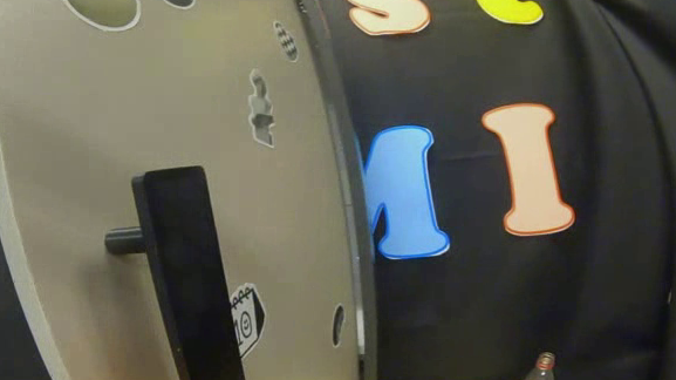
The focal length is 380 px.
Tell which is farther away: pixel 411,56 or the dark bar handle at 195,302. Pixel 411,56
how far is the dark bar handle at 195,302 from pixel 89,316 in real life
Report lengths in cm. Approx. 3.4 cm
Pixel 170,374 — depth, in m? Approx. 0.116 m
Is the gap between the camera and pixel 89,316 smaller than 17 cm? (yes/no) Yes
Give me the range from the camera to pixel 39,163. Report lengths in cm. Approx. 8.6 cm
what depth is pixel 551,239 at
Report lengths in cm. Approx. 73.5 cm
